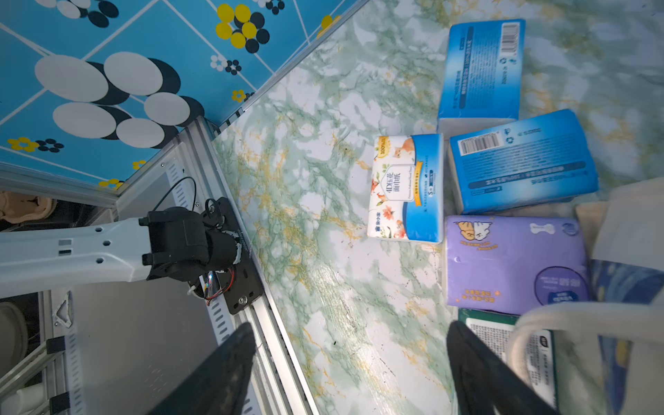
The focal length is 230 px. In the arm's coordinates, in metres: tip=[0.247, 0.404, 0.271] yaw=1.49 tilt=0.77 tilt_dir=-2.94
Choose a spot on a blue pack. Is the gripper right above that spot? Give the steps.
Blue pack: pixel (519, 163)
Spot straight below the gripper: (392, 290)
Gap right in the picture ≈ 0.150 m
Gap up in the picture ≈ 0.133 m
Picture right, in the arm's axes = (cos(yaw), sin(yaw)) = (cos(1.49), sin(1.49)) = (0.081, 0.997)
Picture up, in the arm's axes = (-sin(yaw), cos(yaw)) = (-0.997, 0.081)
Move = gap right * picture right + gap up * picture up = 0.150 * (0.081, 0.997) + 0.133 * (-0.997, 0.081) = (-0.120, 0.160) m
New position = tip + move = (0.247, 0.404) + (-0.120, 0.160) = (0.127, 0.564) m
Length of the move = sqrt((-0.120)^2 + 0.160^2) = 0.200 m
Lined up (within 0.02 m)? 0.200 >= 0.02, so no
